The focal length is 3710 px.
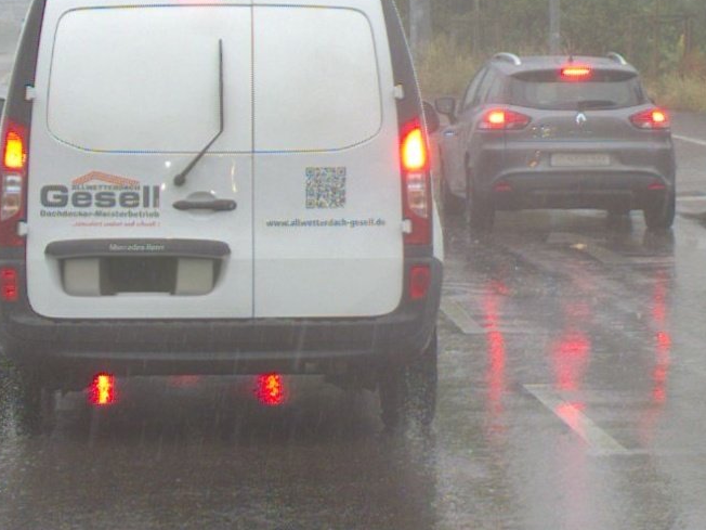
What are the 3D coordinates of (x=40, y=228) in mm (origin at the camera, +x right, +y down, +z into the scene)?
(-1144, -135, 13598)

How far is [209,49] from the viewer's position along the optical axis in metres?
13.6

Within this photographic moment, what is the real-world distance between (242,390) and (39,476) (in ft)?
2.63

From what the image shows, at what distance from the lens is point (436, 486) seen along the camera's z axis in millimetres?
13366

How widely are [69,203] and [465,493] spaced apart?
1.80m

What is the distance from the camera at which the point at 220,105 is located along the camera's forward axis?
13.7m

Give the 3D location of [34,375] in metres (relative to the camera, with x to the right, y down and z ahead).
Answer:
(-1.18, 0.41, 13.80)

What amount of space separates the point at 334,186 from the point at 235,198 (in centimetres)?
37

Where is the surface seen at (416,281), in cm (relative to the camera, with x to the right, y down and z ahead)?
(24, 6, 1374)

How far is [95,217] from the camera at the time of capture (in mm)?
13670

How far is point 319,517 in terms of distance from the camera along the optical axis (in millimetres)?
13711

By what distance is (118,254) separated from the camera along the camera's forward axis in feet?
44.5

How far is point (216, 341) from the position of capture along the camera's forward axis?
538 inches

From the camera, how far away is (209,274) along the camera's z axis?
13632 millimetres

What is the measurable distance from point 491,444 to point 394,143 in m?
1.16

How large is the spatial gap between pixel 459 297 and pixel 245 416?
2.96 feet

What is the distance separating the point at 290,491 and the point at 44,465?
2.98 ft

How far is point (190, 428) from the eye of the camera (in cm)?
1369
